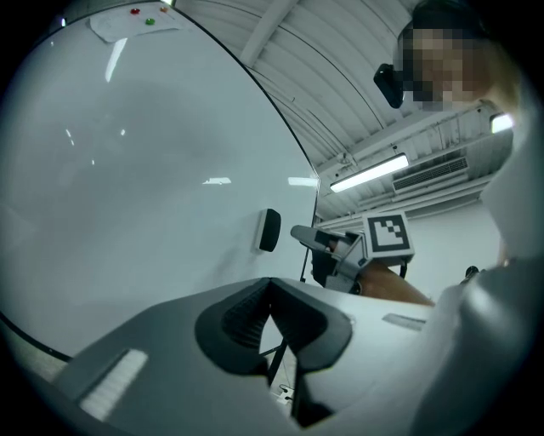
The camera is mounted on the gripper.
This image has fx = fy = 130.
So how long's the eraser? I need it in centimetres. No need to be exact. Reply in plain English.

Taking its longest dimension, the eraser measures about 11 centimeters.

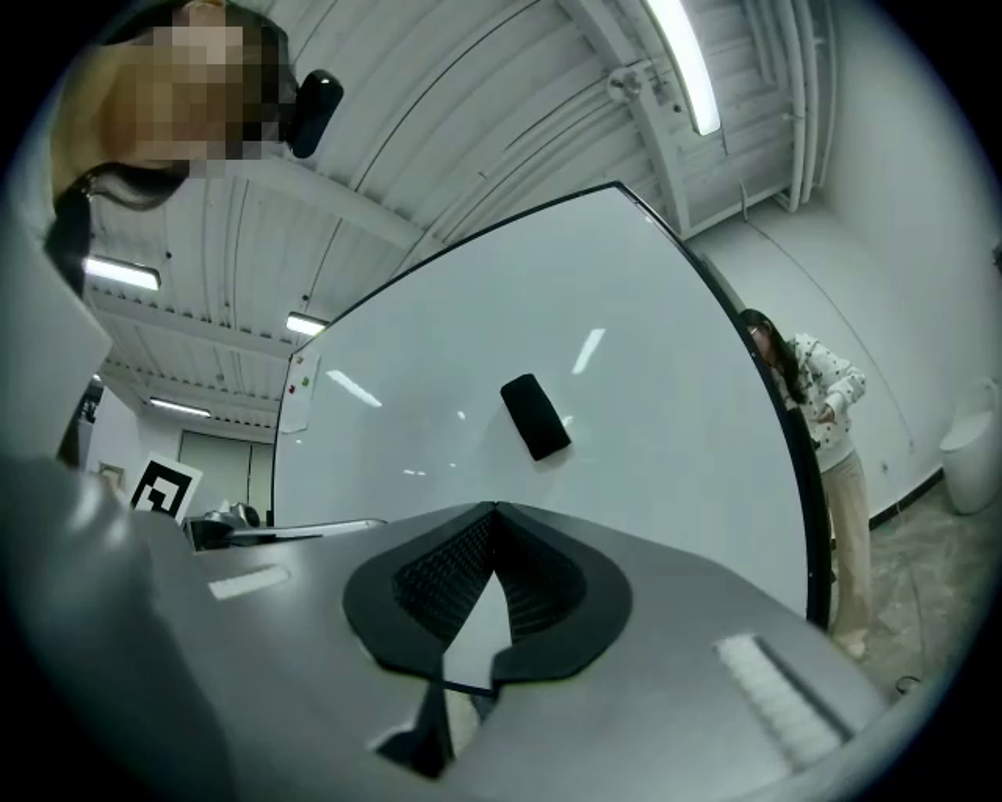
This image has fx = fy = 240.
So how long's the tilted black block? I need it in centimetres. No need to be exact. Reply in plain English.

Taking its longest dimension, the tilted black block measures about 11 centimeters.

